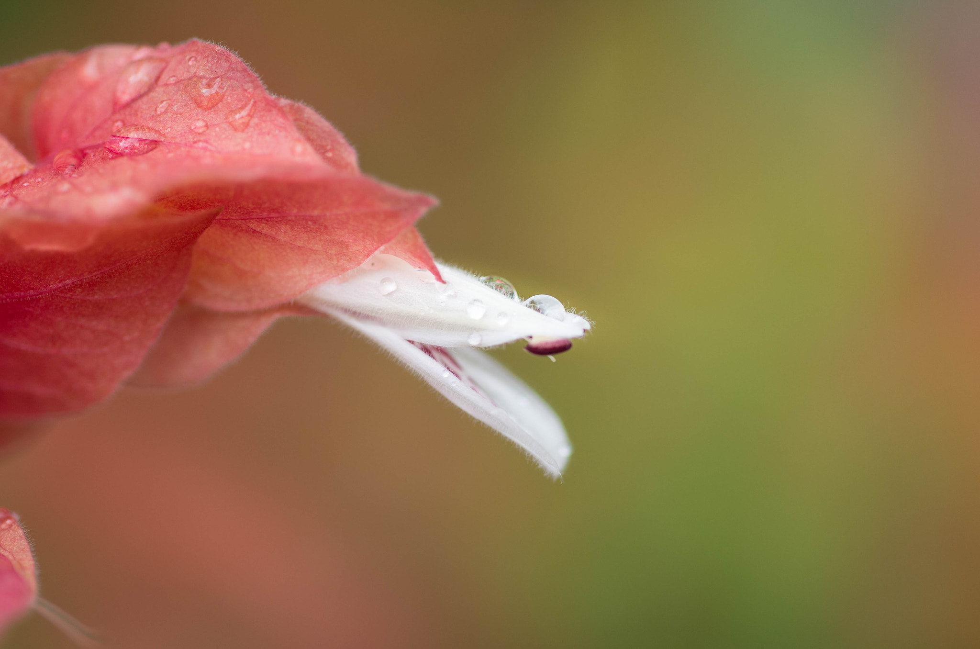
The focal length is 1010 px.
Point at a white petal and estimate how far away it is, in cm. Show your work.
Location: (438, 305)
Edge pixels: (305, 293), (585, 330)
Span in pixels = sqrt((585 - 305)**2 + (330 - 293)**2) = 282 px
Actual span ~ 1.4 cm
Depth = focal length * actual span / span in pixels = 1010 * 1.4 / 282 = 5.0 cm
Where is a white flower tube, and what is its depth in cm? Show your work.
Location: (454, 336)
Edge pixels: (350, 272), (569, 444)
Span in pixels = sqrt((569 - 350)**2 + (444 - 272)**2) = 278 px
Actual span ~ 1.4 cm
Depth = focal length * actual span / span in pixels = 1010 * 1.4 / 278 = 5.1 cm
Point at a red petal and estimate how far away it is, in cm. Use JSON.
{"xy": [204, 343], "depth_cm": 5.0}
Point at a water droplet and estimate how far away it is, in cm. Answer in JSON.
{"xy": [133, 141], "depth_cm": 4.4}
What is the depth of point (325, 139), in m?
0.04
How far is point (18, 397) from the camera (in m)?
0.04
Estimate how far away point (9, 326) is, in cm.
4.3
